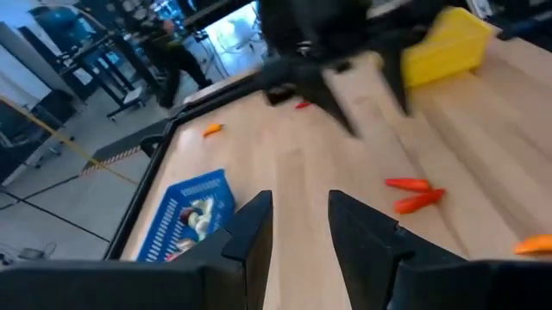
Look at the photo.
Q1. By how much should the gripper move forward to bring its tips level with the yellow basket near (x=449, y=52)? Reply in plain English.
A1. In the gripper's forward direction, the gap from the tips to the yellow basket near (x=449, y=52) measures 34.0 cm.

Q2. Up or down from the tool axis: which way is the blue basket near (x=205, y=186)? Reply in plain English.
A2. To aim directly at the blue basket near (x=205, y=186), the end effector must shift, in its own frame, down.

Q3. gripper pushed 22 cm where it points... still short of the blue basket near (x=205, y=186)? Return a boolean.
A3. True

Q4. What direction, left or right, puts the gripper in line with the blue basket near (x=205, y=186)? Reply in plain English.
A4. Measured against the claw, the blue basket near (x=205, y=186) lies left.

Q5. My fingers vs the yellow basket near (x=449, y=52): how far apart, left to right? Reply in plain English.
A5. The TCP must translate sideways to align with the yellow basket near (x=449, y=52), by 24.1 cm to the right.

